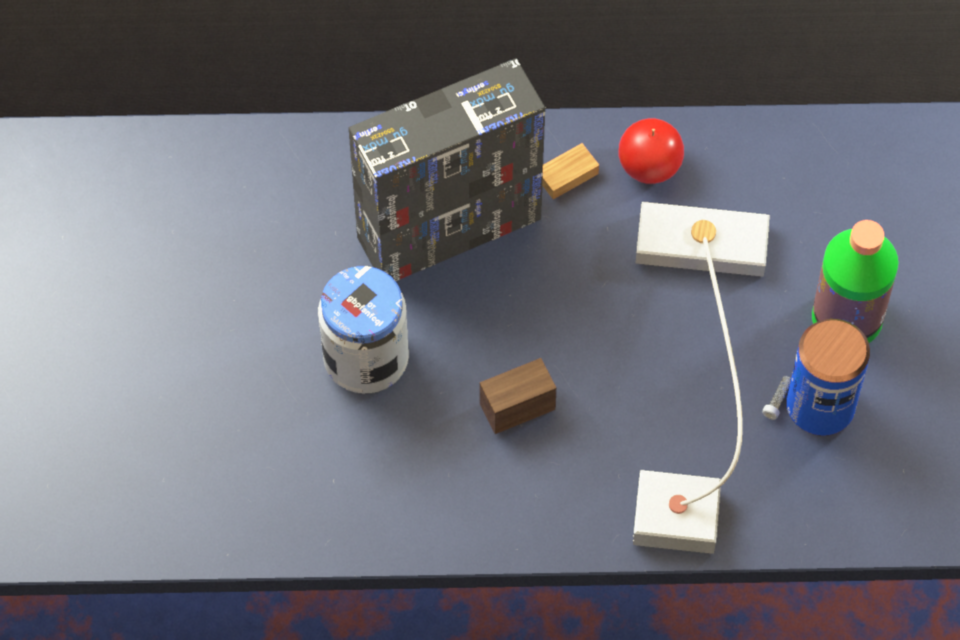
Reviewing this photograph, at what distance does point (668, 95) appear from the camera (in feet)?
11.242

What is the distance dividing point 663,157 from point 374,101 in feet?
2.442

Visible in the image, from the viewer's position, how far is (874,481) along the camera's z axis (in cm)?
265.0

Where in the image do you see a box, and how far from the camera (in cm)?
(448, 170), 261.6 cm

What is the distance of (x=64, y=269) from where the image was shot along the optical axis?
2.759 meters

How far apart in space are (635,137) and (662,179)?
0.051 meters

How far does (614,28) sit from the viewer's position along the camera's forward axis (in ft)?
10.810

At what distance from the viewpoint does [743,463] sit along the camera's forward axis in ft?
8.725

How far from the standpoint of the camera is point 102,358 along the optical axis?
271.2 centimetres

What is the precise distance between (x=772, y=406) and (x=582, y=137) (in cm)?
35.8

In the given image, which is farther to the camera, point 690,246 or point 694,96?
point 694,96

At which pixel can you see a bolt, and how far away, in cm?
(777, 399), 267.8 cm

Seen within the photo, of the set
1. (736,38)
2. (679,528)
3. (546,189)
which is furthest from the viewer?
(736,38)

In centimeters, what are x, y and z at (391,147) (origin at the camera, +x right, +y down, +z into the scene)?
(-8.2, -15.9, 258.0)

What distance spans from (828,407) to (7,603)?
48.74 inches

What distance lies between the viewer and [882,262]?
8.559ft

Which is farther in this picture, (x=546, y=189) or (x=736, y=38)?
(x=736, y=38)

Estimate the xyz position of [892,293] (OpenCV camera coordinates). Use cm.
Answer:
(40.5, -2.6, 274.6)

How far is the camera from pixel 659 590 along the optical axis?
3.426 m
